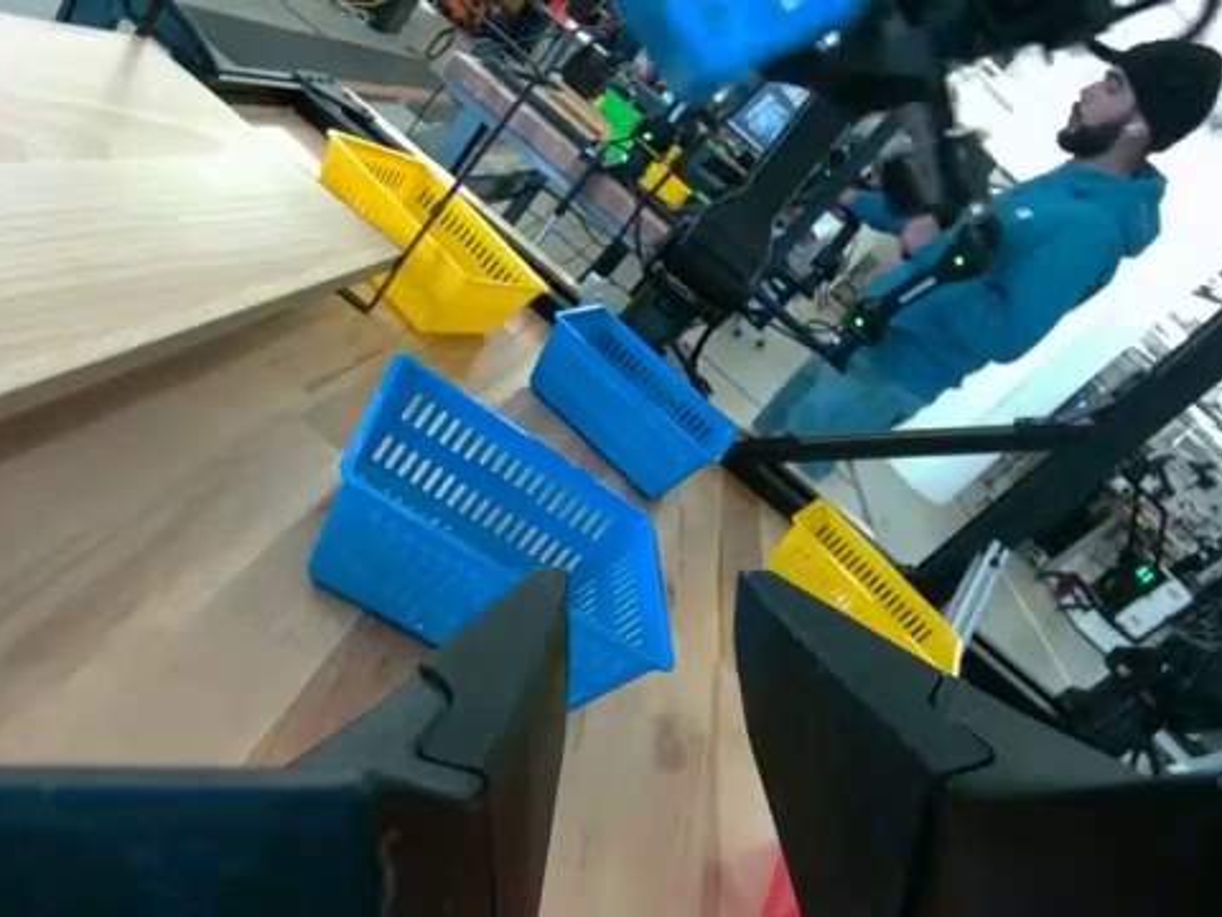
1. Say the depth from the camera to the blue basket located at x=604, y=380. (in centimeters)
The blue basket located at x=604, y=380 has a depth from the camera of 57.4 cm.
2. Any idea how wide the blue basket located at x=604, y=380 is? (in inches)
The width of the blue basket located at x=604, y=380 is 5.5 in.
